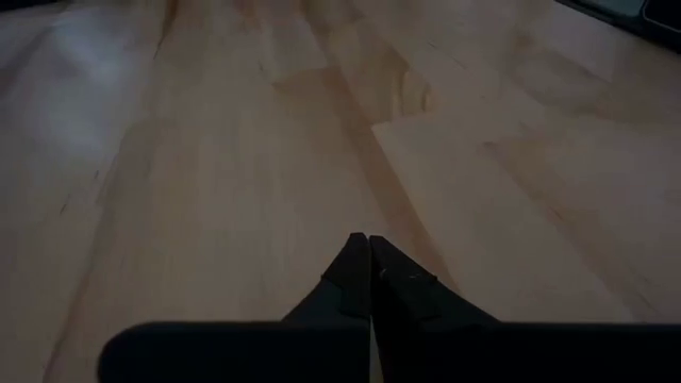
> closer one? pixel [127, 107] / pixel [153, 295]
pixel [153, 295]
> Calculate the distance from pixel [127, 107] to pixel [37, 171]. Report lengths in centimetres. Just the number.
6.6
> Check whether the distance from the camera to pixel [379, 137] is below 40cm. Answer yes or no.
yes
